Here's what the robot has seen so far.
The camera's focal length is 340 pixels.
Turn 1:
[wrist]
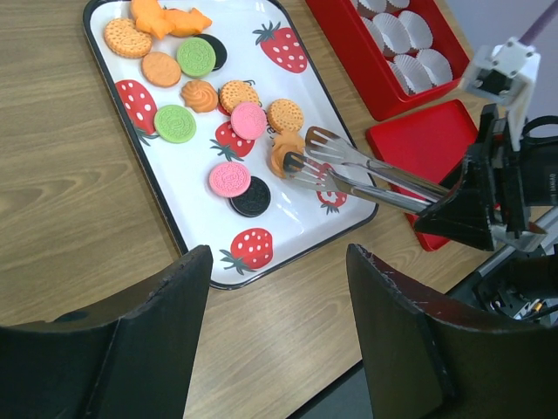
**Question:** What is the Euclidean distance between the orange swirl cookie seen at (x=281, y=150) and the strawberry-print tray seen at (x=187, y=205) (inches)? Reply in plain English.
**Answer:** Measured in 3D, the distance from the orange swirl cookie seen at (x=281, y=150) to the strawberry-print tray seen at (x=187, y=205) is 4.9 inches.

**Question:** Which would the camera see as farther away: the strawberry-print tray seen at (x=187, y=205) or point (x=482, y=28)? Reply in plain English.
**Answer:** Of the strawberry-print tray seen at (x=187, y=205) and point (x=482, y=28), the one farther from the camera is point (x=482, y=28).

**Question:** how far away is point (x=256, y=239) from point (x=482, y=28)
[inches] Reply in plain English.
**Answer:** The direct distance between point (x=482, y=28) and point (x=256, y=239) works out to 28.1 inches.

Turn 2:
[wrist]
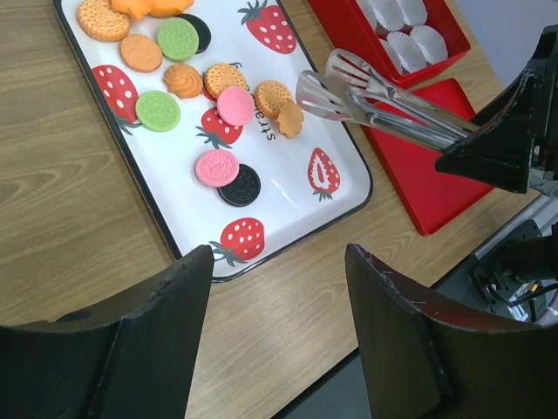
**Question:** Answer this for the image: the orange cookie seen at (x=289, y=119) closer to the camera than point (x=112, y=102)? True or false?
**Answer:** false

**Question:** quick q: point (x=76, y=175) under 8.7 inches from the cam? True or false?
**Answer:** false

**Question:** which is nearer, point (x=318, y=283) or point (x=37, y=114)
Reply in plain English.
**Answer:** From the camera's viewpoint, the closer of point (x=318, y=283) and point (x=37, y=114) is point (x=37, y=114).

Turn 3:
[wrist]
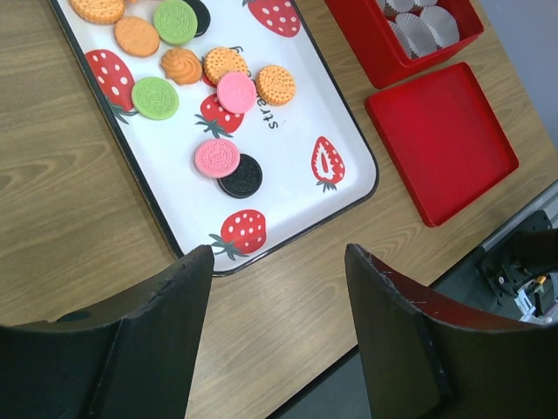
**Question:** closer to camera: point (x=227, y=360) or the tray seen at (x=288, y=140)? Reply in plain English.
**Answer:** Depth-wise, of point (x=227, y=360) and the tray seen at (x=288, y=140), the nearer is point (x=227, y=360).

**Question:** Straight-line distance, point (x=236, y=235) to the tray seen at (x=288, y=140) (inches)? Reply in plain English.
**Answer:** The distance of point (x=236, y=235) from the tray seen at (x=288, y=140) is about 5.1 inches.

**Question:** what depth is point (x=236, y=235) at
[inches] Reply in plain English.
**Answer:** Point (x=236, y=235) appears at a camera distance of 13.7 inches.

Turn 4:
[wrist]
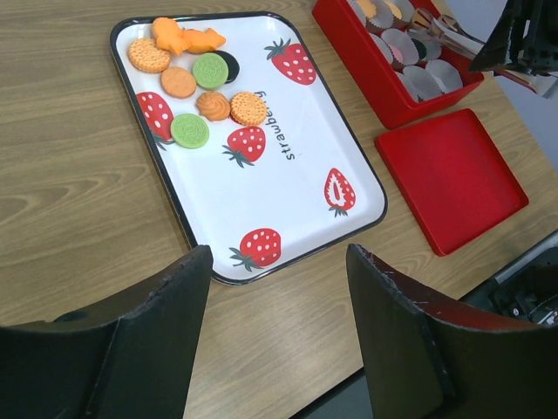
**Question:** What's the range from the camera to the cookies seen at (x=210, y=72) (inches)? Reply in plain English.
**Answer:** The z-distance from the camera to the cookies seen at (x=210, y=72) is 16.7 inches.

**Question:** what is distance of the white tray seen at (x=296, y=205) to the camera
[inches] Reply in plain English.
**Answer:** Measured from the camera, the white tray seen at (x=296, y=205) is 16.6 inches away.

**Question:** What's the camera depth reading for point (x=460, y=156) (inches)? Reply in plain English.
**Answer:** Point (x=460, y=156) appears at a camera distance of 22.5 inches.

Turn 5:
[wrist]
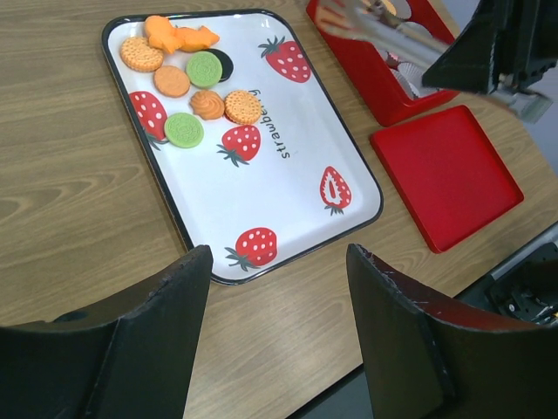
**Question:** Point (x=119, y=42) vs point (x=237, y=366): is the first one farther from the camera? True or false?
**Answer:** true

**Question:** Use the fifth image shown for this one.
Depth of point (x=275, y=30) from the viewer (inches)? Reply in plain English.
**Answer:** The range from the camera to point (x=275, y=30) is 20.0 inches.

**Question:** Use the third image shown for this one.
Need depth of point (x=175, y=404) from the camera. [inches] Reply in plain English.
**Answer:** Seen from the camera, point (x=175, y=404) lies at a depth of 3.9 inches.

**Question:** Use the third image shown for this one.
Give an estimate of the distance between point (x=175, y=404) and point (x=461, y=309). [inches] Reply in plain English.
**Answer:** Point (x=175, y=404) and point (x=461, y=309) are 3.3 inches apart.

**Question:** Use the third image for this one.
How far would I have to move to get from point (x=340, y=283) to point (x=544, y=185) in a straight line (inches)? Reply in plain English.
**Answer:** The segment joining point (x=340, y=283) and point (x=544, y=185) has a length of 18.5 inches.

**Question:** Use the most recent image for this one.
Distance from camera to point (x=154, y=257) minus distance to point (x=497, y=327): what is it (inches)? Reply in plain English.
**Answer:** The range offset of point (x=154, y=257) beyond point (x=497, y=327) is 11.2 inches.

